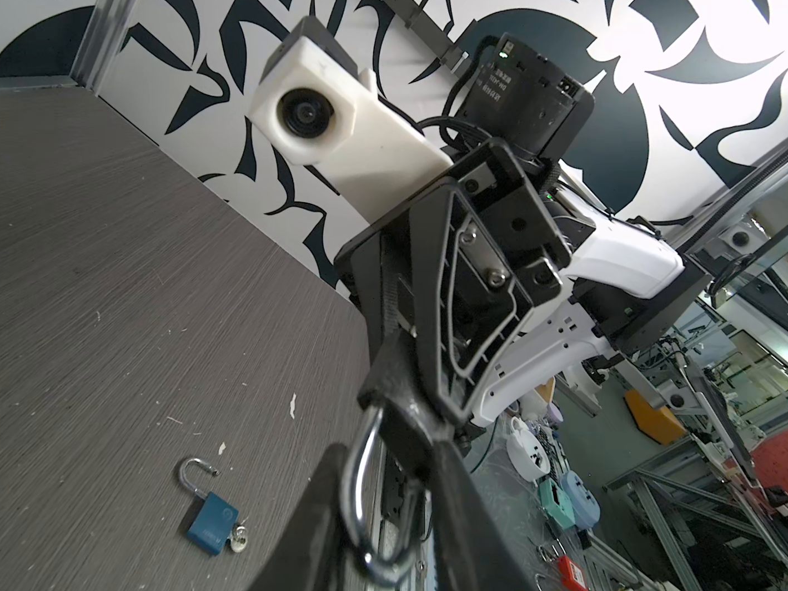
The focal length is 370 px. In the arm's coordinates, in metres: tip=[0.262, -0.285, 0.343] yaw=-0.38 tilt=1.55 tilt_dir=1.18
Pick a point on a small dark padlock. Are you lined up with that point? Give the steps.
Small dark padlock: at (216, 527)
Going straight down, the gripper lands at: (383, 468)
Error right in the picture: about 0.051 m (as if seen from straight overhead; perspective puts the point's pixel left of the landing spot)
Error up in the picture: about 0.134 m (as if seen from straight overhead; perspective puts the point's pixel below the landing spot)
Picture right, in the arm's axes = (cos(yaw), sin(yaw)) = (cos(-0.38), sin(-0.38)) = (0.929, -0.371)
Picture up, in the arm's axes = (-sin(yaw), cos(yaw)) = (0.371, 0.929)
Move = error right * picture right + error up * picture up = 0.051 * (0.929, -0.371) + 0.134 * (0.371, 0.929) = (0.097, 0.106) m
Goal = tip + move = (0.262, -0.285) + (0.097, 0.106) = (0.359, -0.179) m
Length of the move = sqrt(0.097^2 + 0.106^2) = 0.144 m
Lined up (within 0.02 m)? 0.144 >= 0.02, so no
